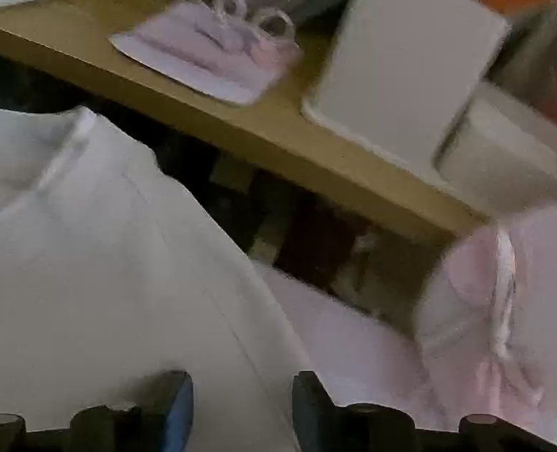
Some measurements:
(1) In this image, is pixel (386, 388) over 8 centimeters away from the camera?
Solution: Yes
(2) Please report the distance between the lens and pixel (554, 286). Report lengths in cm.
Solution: Roughly 14.5 centimeters.
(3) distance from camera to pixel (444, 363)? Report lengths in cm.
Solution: It's 17.1 centimeters away.
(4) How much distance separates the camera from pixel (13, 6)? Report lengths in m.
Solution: 0.216 meters, roughly.
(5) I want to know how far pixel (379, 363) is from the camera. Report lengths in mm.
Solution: About 193 millimeters.
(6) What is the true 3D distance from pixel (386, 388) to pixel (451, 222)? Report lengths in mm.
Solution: Estimated: 65 millimeters.
